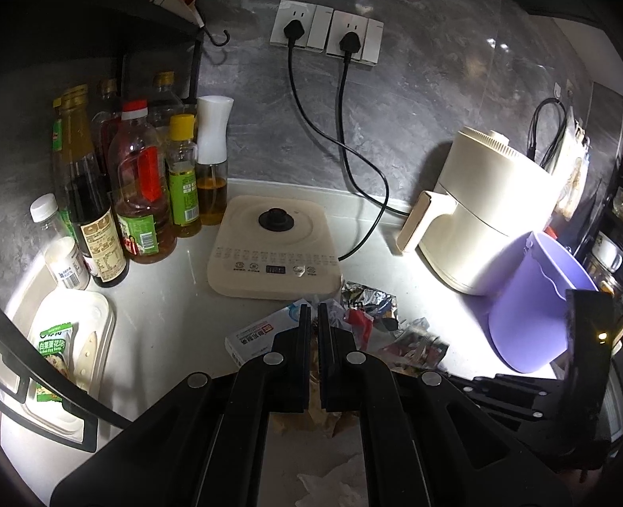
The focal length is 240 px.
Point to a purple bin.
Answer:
(537,305)

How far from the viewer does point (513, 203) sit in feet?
0.838

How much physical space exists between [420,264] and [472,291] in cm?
11.2

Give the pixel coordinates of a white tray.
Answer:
[69, 353]

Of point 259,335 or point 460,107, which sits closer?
point 259,335

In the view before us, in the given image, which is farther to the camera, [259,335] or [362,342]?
[259,335]

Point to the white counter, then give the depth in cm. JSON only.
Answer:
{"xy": [173, 313], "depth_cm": 24.8}

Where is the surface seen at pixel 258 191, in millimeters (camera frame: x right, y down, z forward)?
(-99, -115, 439)

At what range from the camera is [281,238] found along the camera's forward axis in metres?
0.353

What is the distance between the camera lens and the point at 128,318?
223mm

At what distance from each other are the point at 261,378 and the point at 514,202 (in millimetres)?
376

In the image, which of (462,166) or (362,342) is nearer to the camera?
(362,342)

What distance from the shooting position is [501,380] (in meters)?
0.137

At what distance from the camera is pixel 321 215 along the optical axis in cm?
42.6

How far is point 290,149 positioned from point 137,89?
313mm

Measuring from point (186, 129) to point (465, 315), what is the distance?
501 mm

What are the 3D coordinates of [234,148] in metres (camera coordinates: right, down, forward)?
(-0.137, -0.187, 0.393)

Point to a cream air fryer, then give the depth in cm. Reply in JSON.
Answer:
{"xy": [482, 218], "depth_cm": 29.8}

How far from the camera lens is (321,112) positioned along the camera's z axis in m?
0.368

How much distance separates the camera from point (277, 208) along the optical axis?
0.381 m

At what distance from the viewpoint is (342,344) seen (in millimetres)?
89
